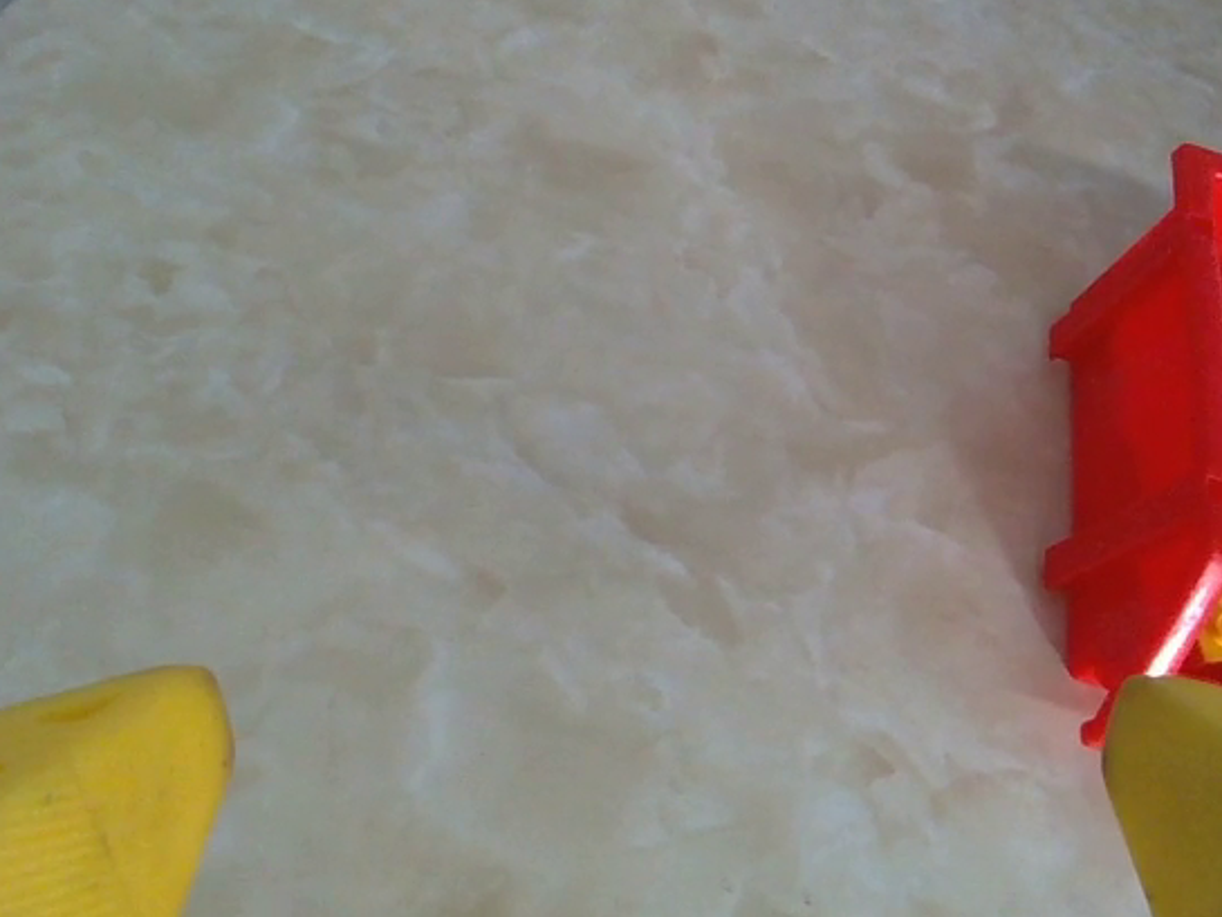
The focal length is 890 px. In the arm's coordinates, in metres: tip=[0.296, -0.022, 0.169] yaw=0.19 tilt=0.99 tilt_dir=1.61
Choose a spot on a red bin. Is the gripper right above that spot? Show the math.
Red bin: pixel (1135, 431)
Where the gripper would land: (534, 819)
Gap right in the picture ≈ 0.169 m
Gap up in the picture ≈ 0.106 m
Picture right, in the arm's axes = (cos(yaw), sin(yaw)) = (cos(0.19), sin(0.19)) = (0.982, 0.189)
Picture up, in the arm's axes = (-sin(yaw), cos(yaw)) = (-0.189, 0.982)
Move = gap right * picture right + gap up * picture up = 0.169 * (0.982, 0.189) + 0.106 * (-0.189, 0.982) = (0.146, 0.136) m
New position = tip + move = (0.296, -0.022) + (0.146, 0.136) = (0.442, 0.114) m
Distance to move = sqrt(0.146^2 + 0.136^2) = 0.200 m
Lined up (within 0.02 m)? 0.200 >= 0.02, so no
